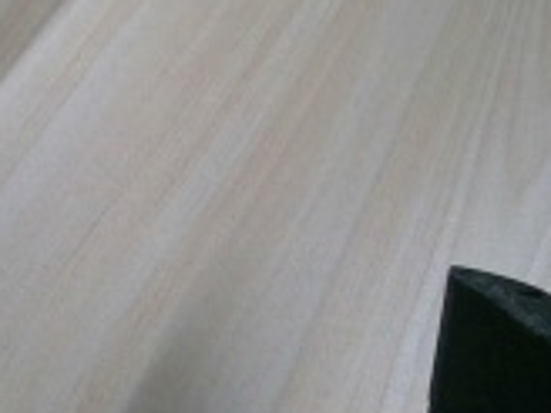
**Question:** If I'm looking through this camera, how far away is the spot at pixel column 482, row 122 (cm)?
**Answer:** 22.8 centimeters

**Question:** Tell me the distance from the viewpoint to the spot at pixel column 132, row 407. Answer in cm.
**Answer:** 15.8 centimeters

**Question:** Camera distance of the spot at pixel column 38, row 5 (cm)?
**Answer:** 20.4 centimeters

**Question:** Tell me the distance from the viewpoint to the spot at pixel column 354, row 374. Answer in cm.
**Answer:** 17.8 centimeters

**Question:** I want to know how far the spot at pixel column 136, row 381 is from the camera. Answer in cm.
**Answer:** 16.2 centimeters

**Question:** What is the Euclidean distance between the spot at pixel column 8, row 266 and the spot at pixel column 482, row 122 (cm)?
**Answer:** 14.2 centimeters

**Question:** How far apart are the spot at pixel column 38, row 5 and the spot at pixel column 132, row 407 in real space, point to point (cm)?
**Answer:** 11.8 centimeters

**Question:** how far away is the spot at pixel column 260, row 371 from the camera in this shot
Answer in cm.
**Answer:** 17.2 centimeters

